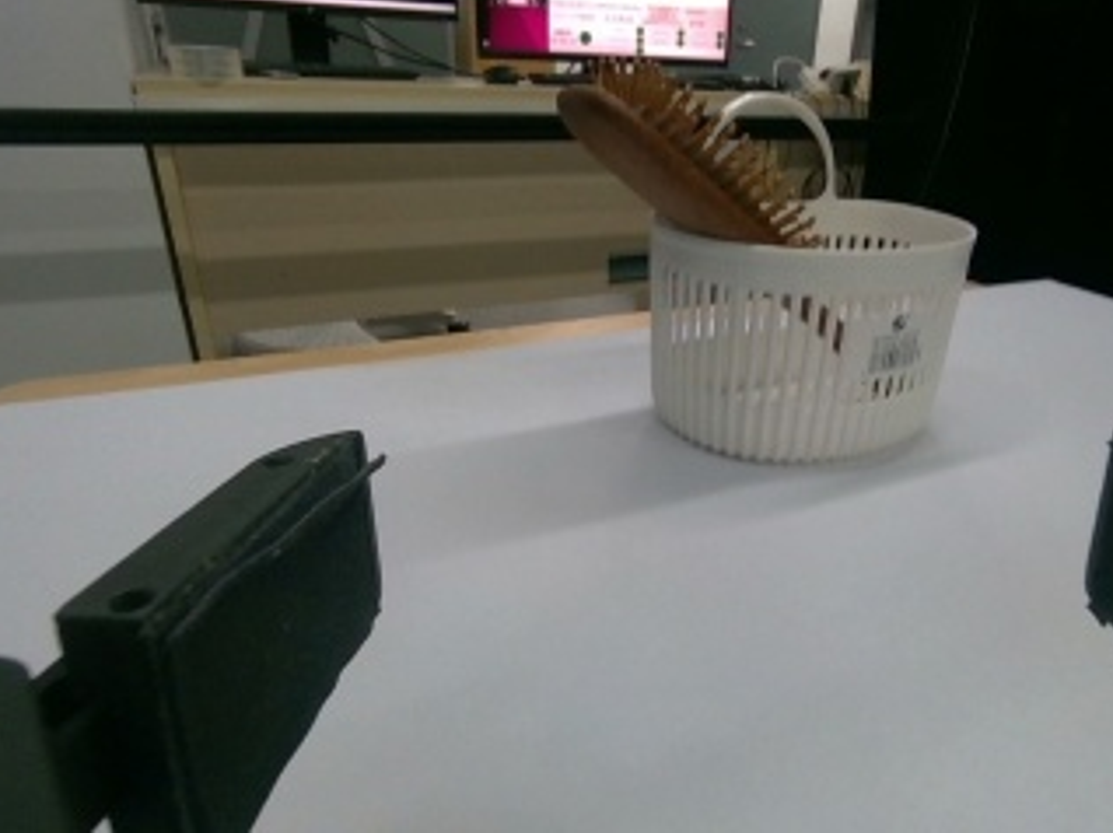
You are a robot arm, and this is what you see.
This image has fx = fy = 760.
To sit at the horizontal centre of the frame, the basket at (799, 330) should move left.
Along the image's vertical axis, the brown wooden hairbrush is displaced from the basket at (799, 330) in this direction: up.
